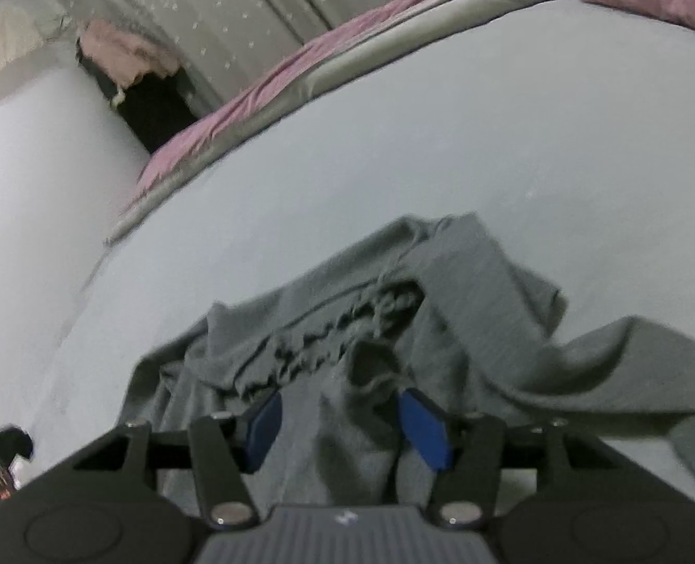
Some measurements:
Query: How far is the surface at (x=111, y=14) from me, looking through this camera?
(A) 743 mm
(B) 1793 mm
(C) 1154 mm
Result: (B)
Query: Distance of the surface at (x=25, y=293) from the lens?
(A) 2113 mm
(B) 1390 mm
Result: (B)
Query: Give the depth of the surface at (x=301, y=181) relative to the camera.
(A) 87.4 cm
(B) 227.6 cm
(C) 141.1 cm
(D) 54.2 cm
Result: (D)
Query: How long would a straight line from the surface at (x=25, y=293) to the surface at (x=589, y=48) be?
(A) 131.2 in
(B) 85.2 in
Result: (B)
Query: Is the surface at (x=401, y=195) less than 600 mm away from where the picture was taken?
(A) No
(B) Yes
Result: (B)
